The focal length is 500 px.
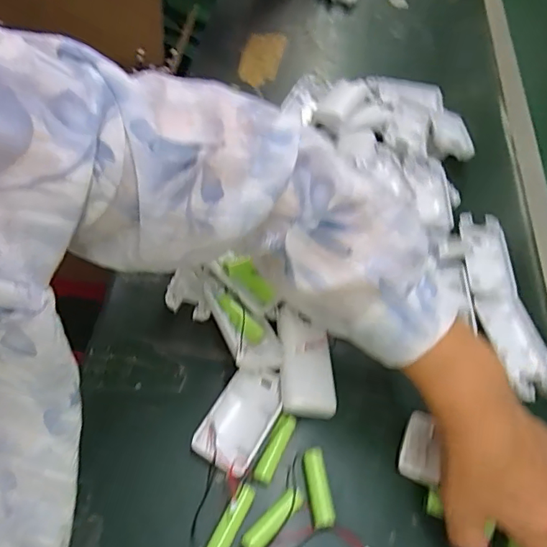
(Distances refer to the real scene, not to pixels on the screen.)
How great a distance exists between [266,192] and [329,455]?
0.217 meters

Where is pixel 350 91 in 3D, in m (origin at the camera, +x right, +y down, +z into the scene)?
(0.091, -0.217, 0.594)

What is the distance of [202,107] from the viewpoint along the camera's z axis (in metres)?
0.267

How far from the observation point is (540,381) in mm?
421

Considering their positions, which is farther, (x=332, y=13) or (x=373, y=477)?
(x=332, y=13)

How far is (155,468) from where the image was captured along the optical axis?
379mm

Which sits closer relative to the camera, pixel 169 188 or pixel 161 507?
pixel 169 188

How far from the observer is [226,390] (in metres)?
0.391

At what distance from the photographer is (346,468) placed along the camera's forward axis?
38.3 cm

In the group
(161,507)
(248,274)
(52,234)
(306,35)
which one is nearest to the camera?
(52,234)

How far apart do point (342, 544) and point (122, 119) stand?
12.25 inches

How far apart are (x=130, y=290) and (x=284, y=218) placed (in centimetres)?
20.1

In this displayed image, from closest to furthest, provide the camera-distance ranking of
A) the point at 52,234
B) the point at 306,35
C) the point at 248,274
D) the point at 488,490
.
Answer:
the point at 52,234
the point at 488,490
the point at 248,274
the point at 306,35

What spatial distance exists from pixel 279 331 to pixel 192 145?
203 millimetres

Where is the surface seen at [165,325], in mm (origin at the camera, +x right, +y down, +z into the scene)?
(-94, 45, 431)

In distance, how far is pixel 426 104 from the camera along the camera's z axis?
1.975 feet

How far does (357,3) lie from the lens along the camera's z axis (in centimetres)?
73.7

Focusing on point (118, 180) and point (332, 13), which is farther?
point (332, 13)

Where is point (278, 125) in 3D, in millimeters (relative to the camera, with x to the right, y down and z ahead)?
(3, -87, 295)

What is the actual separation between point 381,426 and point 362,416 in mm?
17

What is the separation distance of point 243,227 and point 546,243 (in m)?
0.386

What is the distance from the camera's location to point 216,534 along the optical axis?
33.3 cm

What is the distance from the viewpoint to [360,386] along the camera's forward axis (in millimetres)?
422
